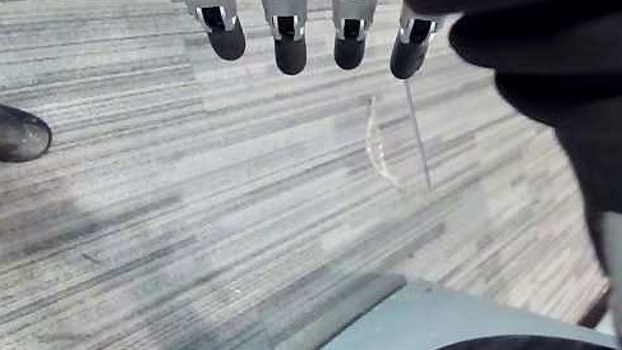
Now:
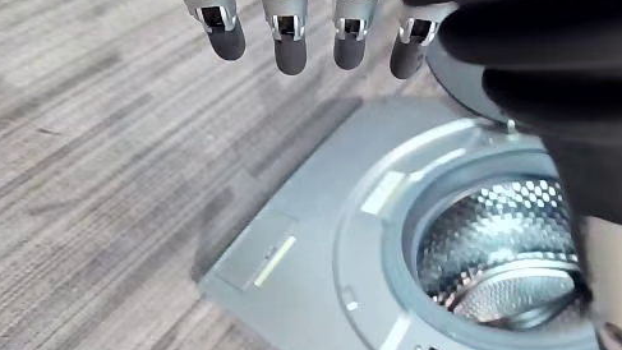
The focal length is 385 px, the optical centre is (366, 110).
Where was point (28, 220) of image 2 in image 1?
[34, 346]
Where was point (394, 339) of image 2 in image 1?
out of view
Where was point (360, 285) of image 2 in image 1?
out of view
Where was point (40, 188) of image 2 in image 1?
[59, 314]
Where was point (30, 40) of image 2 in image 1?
[110, 171]
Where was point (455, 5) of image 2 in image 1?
on the gripper
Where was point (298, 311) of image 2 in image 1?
out of view
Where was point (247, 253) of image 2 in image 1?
out of view
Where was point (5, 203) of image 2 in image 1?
[24, 325]
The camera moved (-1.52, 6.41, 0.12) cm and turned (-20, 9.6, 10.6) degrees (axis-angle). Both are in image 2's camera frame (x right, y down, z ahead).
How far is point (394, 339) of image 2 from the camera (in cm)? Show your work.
Same point in image 1: out of view, so can't triangulate
Depth by eye: about 40.1 cm
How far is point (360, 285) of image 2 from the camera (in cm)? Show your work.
Same point in image 1: out of view, so can't triangulate
Depth by eye: about 46.4 cm
